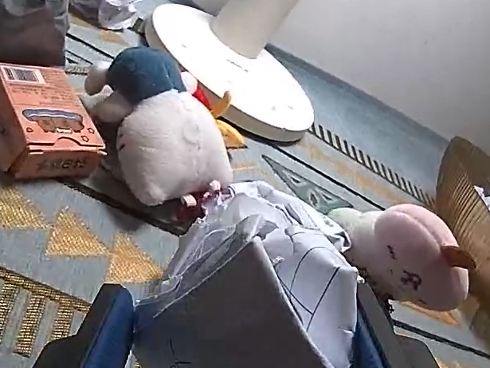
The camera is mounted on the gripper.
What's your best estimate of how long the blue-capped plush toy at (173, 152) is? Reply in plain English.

It comes to about 2.9 inches.

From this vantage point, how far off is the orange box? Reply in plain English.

Somewhere near 7.4 inches.

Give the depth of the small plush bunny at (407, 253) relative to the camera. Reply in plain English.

Estimated at 7.5 inches.

